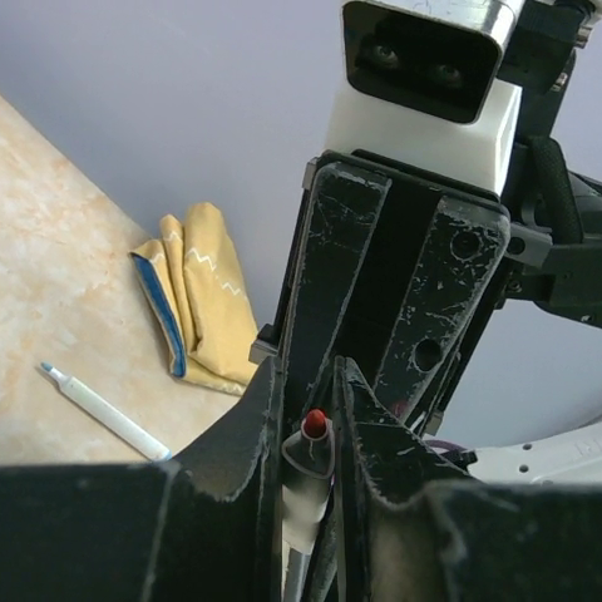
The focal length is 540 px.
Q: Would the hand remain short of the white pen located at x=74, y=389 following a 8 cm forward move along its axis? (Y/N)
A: Y
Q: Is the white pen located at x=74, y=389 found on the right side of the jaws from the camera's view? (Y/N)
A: N
